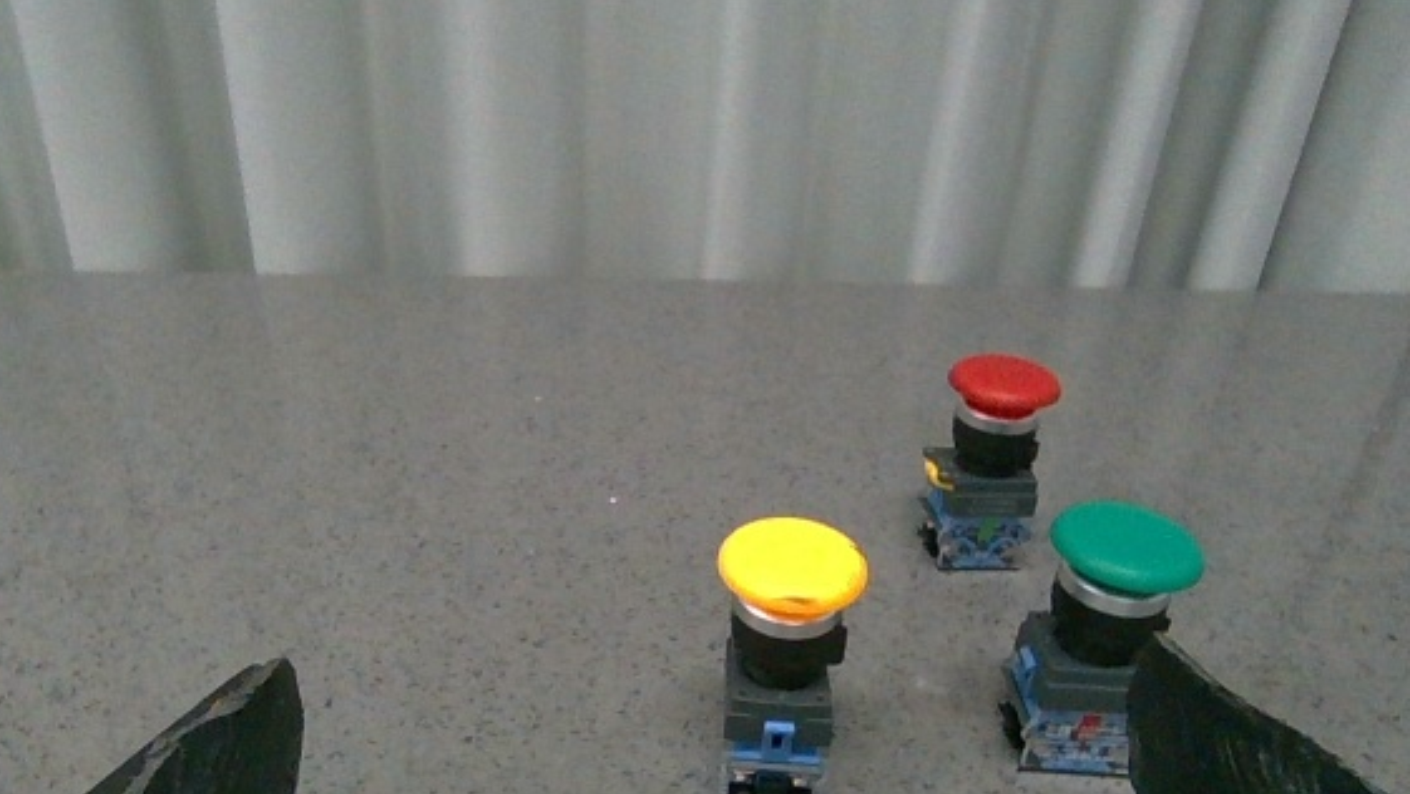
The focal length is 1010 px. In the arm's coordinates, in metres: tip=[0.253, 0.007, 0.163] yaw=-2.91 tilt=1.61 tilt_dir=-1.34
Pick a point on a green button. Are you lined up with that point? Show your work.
Green button: pixel (1119, 551)
Spot straight below the gripper: below the image
Offset right in the image: about 0.128 m
Offset up in the image: about 0.143 m
Image right, in the arm's axes = (cos(yaw), sin(yaw)) = (cos(-2.91), sin(-2.91)) = (-0.973, -0.230)
Image up, in the arm's axes = (-sin(yaw), cos(yaw)) = (0.230, -0.973)
Move = offset right * image right + offset up * image up = 0.128 * (-0.973, -0.230) + 0.143 * (0.230, -0.973) = (-0.092, -0.169) m
New position = tip + move = (0.253, 0.007) + (-0.092, -0.169) = (0.161, -0.162) m
Distance to move = sqrt((-0.092)^2 + (-0.169)^2) = 0.192 m
Lined up (within 0.02 m)? 0.192 >= 0.02, so no
